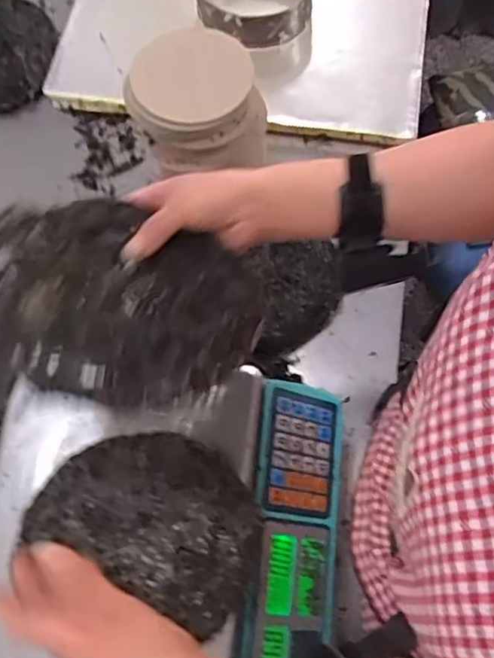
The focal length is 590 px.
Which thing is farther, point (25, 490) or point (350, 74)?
point (350, 74)

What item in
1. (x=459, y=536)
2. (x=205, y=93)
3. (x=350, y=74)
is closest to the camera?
(x=459, y=536)

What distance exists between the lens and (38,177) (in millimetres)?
902

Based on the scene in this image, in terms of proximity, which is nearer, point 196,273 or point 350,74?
point 196,273

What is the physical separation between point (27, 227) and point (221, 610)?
0.331 metres

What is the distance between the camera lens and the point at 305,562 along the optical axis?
1.812ft

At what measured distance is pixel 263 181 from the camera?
0.479 metres

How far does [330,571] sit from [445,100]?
0.853 metres

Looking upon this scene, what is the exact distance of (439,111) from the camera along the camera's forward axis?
1.064m

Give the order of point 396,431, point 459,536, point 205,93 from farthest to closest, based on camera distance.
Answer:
point 205,93
point 396,431
point 459,536

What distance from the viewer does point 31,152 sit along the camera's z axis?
92.1 centimetres

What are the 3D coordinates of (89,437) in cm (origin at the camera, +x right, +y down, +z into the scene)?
(-14.0, 9.9, 54.3)

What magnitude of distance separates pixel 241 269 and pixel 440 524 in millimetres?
276

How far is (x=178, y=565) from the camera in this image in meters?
0.489

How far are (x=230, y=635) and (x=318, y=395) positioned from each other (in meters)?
0.248

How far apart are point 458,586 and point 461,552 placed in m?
0.015

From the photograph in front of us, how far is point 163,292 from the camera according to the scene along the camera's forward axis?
448 millimetres

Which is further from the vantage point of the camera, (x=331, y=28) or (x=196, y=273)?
(x=331, y=28)

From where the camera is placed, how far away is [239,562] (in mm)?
485

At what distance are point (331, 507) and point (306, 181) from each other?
0.319 metres

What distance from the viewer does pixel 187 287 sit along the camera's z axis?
17.91 inches

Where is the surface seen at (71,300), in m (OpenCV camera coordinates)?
(-0.119, -0.018, 0.431)

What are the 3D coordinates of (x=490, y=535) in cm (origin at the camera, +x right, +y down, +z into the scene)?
(10.1, 8.6, 23.1)
